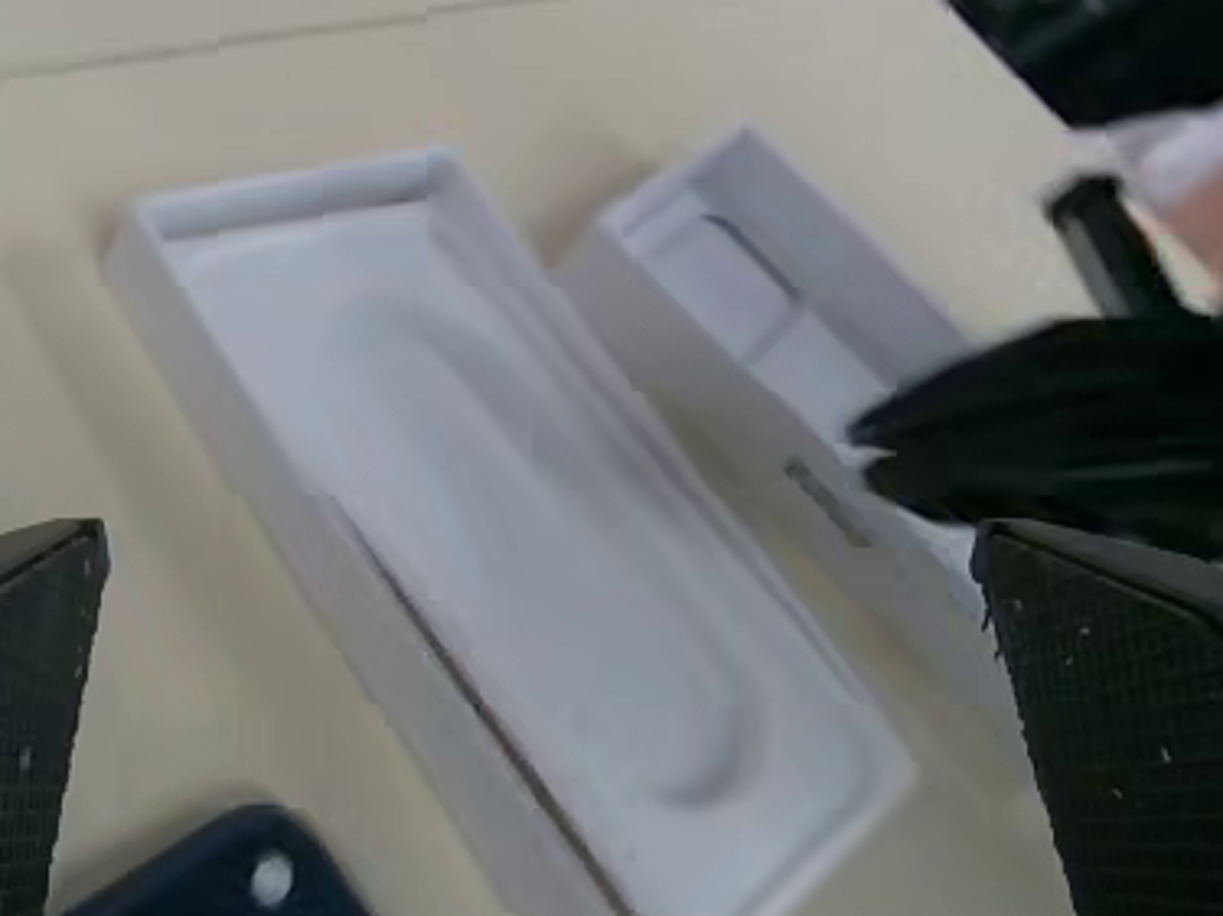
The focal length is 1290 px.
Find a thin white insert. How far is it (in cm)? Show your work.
Position in the image: (523, 542)
Edge pixels: (292, 212), (811, 882)
Apparent span = √((811 - 292)² + (882 - 212)²) = 848 px
Actual span ≈ 17.9 cm
Depth = focal length × actual span / apparent span = 1290 × 17.9 / 848 = 27.2 cm
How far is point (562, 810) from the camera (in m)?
0.228
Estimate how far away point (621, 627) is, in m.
0.268
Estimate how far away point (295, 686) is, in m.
0.225
